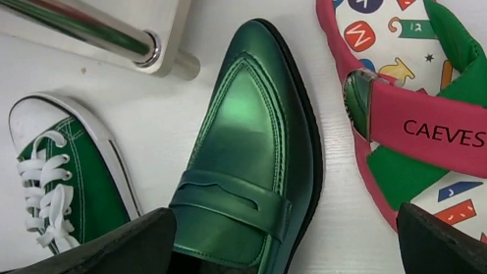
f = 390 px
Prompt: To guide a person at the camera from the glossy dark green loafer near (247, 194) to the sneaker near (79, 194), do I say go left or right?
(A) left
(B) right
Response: (A)

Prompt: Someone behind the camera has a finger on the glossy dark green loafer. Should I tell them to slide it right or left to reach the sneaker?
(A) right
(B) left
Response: (B)

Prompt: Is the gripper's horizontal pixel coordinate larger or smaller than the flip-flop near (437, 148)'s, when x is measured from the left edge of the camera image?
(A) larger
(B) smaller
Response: (B)

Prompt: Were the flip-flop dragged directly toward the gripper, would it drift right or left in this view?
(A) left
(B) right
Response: (A)

